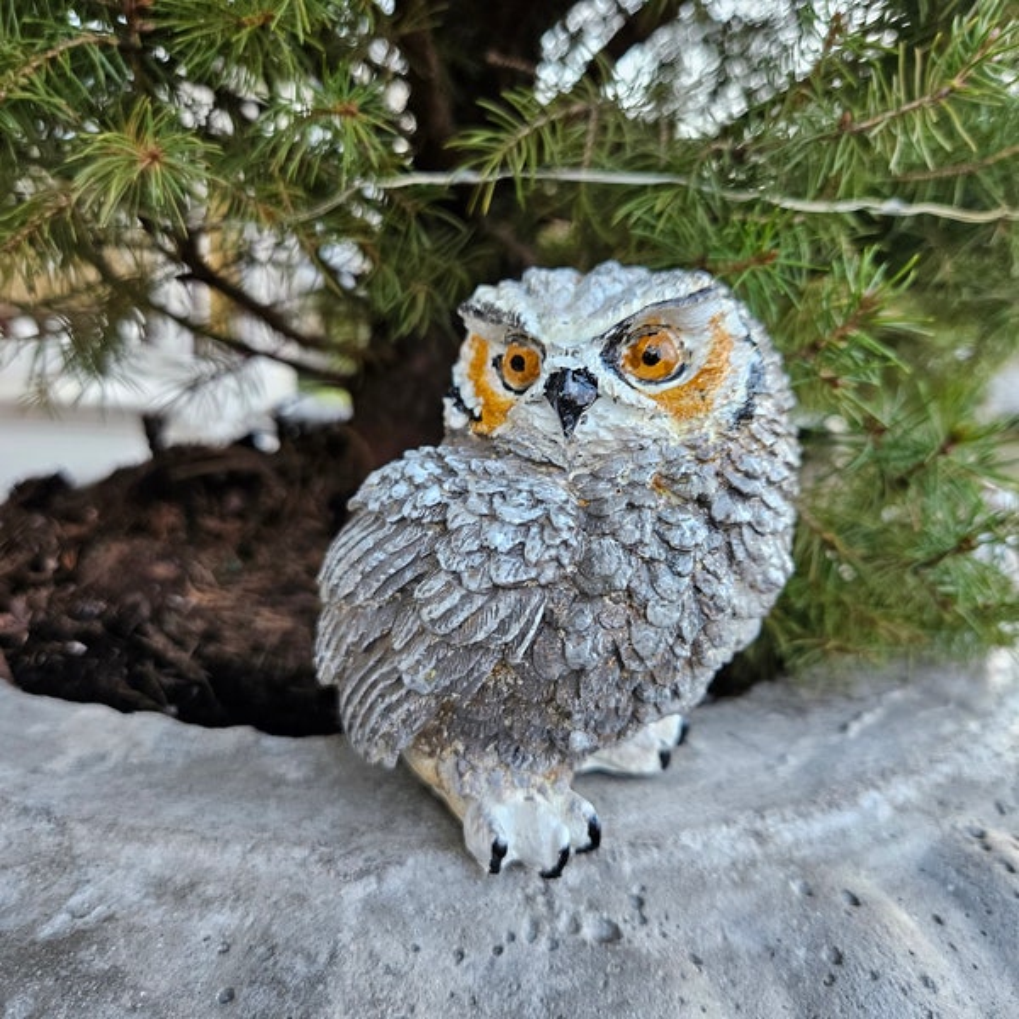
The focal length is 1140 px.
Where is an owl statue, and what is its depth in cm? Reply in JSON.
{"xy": [566, 547], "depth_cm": 19.2}
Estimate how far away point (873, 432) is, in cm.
24.7
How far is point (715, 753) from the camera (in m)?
0.246
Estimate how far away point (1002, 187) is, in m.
0.240
